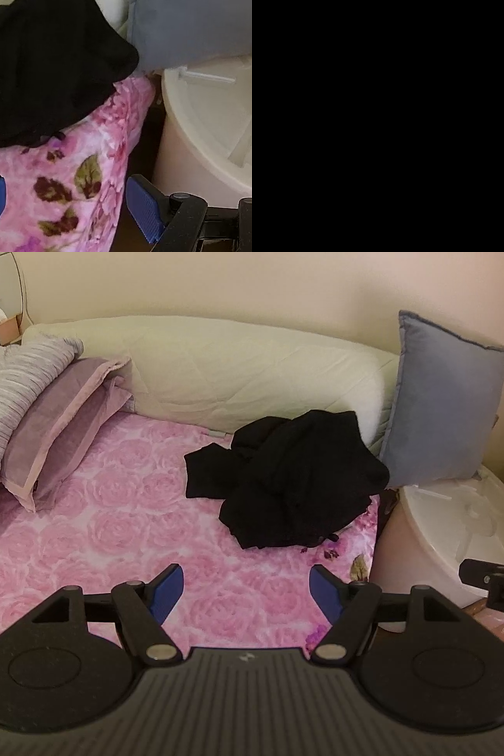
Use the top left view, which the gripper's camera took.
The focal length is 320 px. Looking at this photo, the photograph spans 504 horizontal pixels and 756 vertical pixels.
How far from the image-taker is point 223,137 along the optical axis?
59.2 cm

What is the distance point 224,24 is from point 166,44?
0.138 meters

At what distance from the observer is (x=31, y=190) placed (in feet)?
1.557

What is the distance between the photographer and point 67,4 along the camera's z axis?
1.881 feet

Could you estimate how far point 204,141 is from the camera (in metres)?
0.572

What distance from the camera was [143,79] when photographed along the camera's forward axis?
2.266 ft

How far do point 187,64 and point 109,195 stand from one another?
330 millimetres

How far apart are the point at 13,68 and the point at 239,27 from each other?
0.485 metres

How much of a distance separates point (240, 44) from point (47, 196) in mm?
525

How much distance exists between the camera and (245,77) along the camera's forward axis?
690 millimetres

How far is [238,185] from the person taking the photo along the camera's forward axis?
1.772 feet

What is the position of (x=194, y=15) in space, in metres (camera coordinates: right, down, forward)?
(0.146, -0.219, 0.619)

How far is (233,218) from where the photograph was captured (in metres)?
0.090

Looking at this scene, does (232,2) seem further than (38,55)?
Yes

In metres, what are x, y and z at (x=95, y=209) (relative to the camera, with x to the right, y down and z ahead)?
(-0.043, 0.127, 0.478)

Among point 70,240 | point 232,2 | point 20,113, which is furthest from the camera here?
point 232,2

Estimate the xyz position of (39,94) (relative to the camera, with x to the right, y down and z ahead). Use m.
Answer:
(-0.144, -0.053, 0.523)

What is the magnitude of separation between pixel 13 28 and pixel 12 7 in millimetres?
46

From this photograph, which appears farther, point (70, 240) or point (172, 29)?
point (172, 29)

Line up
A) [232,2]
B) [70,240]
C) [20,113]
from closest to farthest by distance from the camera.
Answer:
[70,240], [20,113], [232,2]

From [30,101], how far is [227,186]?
37.8 cm

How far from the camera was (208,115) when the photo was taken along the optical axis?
2.017 ft

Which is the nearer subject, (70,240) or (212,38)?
(70,240)
